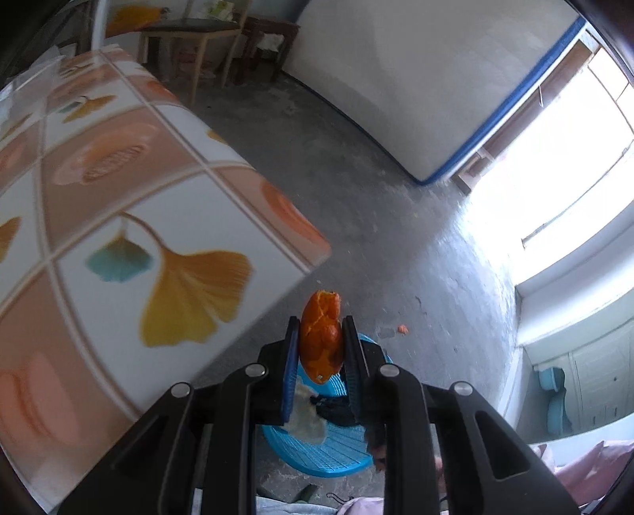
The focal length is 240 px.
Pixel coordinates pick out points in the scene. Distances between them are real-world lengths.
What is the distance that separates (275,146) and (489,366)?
1.348 m

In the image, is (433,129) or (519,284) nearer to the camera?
(433,129)

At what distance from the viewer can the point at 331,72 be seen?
113.0 centimetres

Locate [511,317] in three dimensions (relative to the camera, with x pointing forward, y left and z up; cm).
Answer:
(108.5, -116.9, -31.8)

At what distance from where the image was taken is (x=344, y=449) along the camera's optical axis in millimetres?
359

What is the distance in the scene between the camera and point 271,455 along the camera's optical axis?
430mm

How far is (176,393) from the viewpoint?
6.1 centimetres

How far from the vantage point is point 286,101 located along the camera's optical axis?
1152mm

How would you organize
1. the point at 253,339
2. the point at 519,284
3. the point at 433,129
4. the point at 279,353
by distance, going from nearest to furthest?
the point at 279,353 < the point at 253,339 < the point at 433,129 < the point at 519,284

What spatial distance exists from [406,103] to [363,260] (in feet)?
2.965

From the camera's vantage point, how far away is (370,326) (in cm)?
69.9

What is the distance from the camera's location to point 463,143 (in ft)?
3.089

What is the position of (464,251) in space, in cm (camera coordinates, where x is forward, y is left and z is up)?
(112.1, -78.3, 6.9)

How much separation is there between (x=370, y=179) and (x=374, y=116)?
0.457 metres

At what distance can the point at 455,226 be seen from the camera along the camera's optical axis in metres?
1.203

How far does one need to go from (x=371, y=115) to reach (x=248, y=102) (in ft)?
2.217

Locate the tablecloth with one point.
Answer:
(119, 222)

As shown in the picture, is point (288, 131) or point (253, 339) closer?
point (253, 339)
